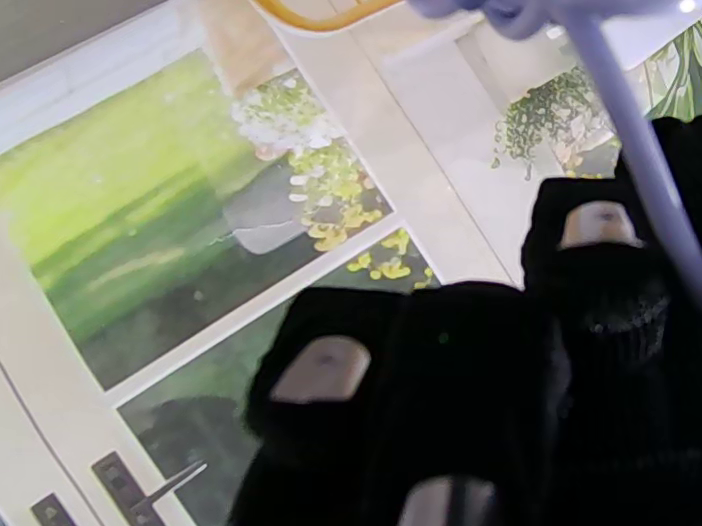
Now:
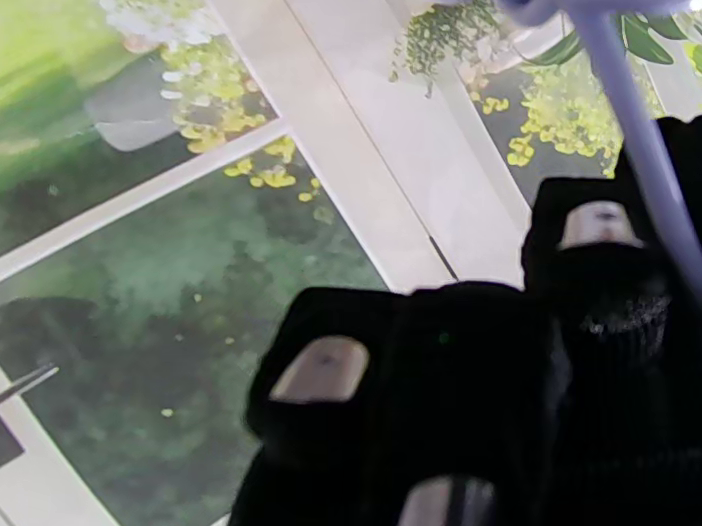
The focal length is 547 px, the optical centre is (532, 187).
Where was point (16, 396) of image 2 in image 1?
[170, 493]
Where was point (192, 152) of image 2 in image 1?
[318, 251]
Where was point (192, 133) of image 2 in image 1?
[317, 232]
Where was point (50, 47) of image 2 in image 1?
[190, 160]
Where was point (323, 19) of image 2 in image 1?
[429, 113]
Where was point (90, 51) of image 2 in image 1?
[225, 162]
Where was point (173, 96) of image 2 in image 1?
[300, 199]
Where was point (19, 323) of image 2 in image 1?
[171, 423]
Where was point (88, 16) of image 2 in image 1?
[222, 129]
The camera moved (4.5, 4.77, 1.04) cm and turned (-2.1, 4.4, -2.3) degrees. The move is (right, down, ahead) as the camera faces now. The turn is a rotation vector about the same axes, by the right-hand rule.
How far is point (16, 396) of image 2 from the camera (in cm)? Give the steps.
Same point in image 1: (170, 493)
Lens distortion: too large to triangulate
Estimated depth ≈ 32.4 cm
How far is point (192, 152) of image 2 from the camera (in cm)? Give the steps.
Same point in image 1: (318, 251)
Lens distortion: small
Without the rotation = (318, 251) rotated by (2.1, -4.4, 2.3) degrees = (267, 223)
Shift in x = 267 - 192 = 75 px
Pixels from centre = 267 - 532 = -265 px
Depth = (focal length × move right - pixels from centre × move ahead) / shift = (547 × 4.5 - (-265) × 1.04) / 75 = (2461.5 - (-275.6)) / 75 = 2737.1 / 75 = 36.5 cm
